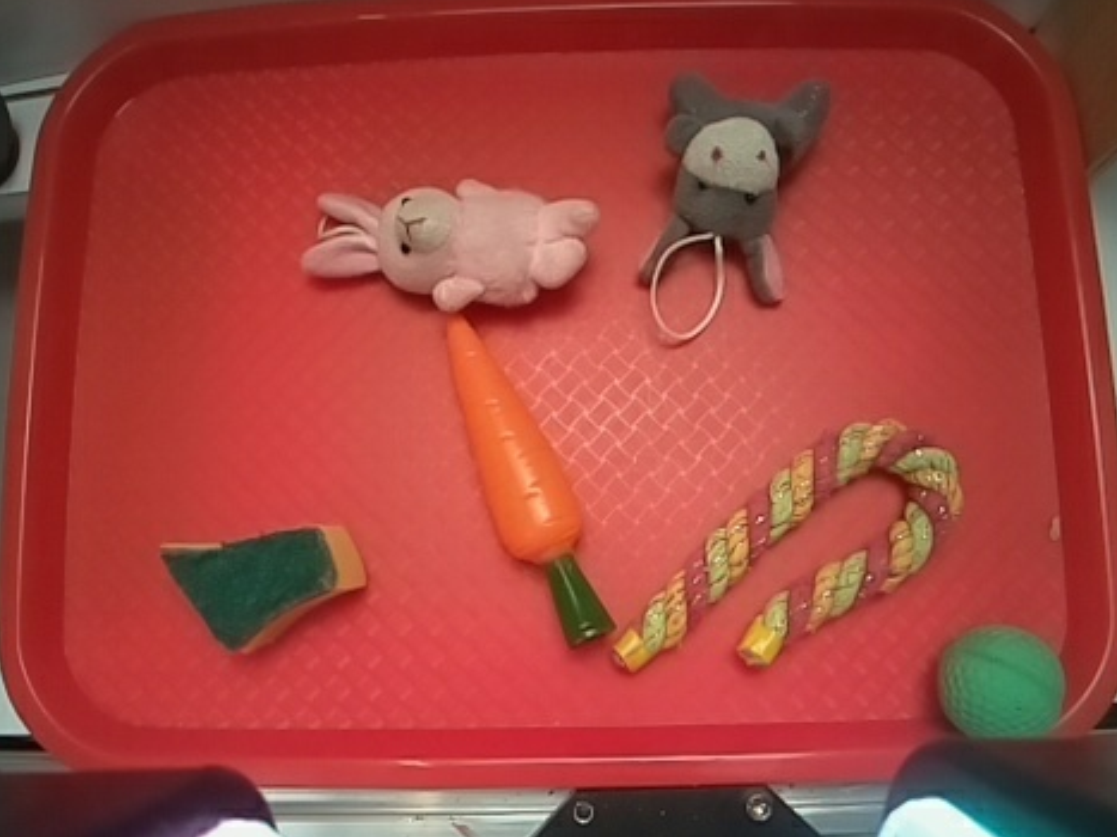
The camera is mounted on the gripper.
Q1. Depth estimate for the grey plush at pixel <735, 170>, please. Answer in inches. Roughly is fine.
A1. 11in, roughly.

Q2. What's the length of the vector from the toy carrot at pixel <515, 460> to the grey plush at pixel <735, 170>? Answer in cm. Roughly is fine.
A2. approx 13cm

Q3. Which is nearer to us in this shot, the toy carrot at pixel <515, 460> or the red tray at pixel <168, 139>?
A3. Should be the toy carrot.

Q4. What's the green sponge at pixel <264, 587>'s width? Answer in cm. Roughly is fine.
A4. Something like 4cm.

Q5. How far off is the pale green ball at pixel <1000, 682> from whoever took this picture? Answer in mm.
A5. Depth: 262mm.

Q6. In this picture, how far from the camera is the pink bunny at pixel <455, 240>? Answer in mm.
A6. 280mm or so.

